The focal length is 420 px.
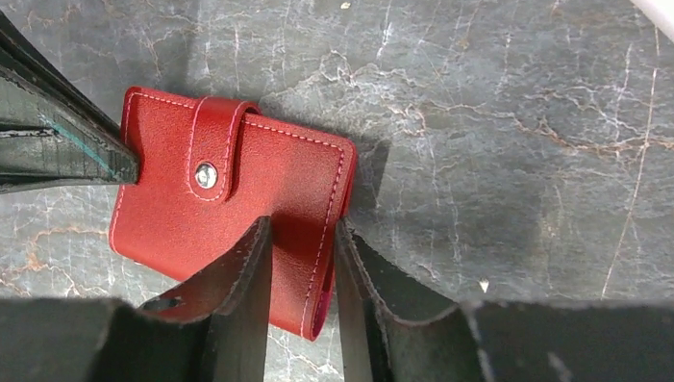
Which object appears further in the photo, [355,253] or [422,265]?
[422,265]

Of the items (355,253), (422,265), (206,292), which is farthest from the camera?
(422,265)

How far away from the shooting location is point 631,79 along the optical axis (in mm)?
123

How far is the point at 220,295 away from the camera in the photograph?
0.258ft

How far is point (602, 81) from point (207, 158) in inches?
5.14

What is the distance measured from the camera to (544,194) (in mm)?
134

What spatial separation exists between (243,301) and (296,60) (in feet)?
0.352

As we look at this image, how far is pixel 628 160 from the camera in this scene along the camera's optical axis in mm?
125

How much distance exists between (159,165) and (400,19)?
4.34 inches

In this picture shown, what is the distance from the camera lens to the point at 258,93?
6.53 inches

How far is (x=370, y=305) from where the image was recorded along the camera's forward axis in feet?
0.243

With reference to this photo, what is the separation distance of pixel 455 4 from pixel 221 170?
0.099m

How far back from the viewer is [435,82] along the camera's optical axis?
14.1 cm

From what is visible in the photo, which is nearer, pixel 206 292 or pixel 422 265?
pixel 206 292

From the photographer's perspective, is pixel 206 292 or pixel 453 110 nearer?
pixel 206 292

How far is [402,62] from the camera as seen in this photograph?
0.144 meters

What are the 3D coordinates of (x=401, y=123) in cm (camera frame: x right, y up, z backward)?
(2.2, 2.4, -14.7)

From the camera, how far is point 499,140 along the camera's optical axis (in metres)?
0.137

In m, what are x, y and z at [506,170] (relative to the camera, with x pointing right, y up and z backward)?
(0.054, 0.007, -0.137)

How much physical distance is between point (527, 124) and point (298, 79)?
0.082 metres

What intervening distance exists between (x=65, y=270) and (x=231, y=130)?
0.492 feet

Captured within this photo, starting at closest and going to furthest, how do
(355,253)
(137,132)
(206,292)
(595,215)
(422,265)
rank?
(206,292)
(355,253)
(595,215)
(422,265)
(137,132)

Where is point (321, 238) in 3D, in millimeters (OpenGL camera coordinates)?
(-6, -16, -146)
